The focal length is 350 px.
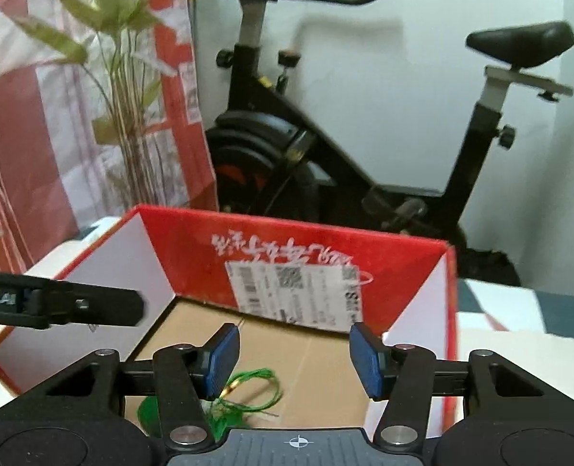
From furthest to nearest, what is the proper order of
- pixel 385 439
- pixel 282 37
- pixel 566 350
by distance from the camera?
pixel 282 37, pixel 566 350, pixel 385 439

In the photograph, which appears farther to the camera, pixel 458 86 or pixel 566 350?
pixel 458 86

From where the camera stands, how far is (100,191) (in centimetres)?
62.0

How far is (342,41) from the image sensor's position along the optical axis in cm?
96.3

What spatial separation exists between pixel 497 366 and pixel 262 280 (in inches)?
10.93

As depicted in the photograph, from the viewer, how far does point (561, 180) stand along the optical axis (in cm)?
73.7

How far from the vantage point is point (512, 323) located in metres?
0.34

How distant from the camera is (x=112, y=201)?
651 mm

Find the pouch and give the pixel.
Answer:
[151,412]

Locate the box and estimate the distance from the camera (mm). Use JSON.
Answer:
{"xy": [292, 242], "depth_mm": 310}

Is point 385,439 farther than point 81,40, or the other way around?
point 81,40

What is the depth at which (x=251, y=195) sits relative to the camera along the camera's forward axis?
1.00m

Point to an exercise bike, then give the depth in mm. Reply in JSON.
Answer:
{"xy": [328, 151], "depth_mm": 873}

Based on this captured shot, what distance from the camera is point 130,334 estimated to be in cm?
33.6

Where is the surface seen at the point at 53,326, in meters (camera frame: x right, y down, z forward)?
(-0.200, 0.078, 0.252)

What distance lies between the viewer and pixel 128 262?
1.123 feet

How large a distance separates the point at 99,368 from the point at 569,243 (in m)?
0.89

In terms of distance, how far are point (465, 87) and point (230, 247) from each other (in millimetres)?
890

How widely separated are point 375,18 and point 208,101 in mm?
543

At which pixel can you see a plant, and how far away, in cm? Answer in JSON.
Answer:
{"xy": [120, 55], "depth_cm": 57.2}

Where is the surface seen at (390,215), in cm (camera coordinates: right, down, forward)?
(19.8, -3.5, 66.7)
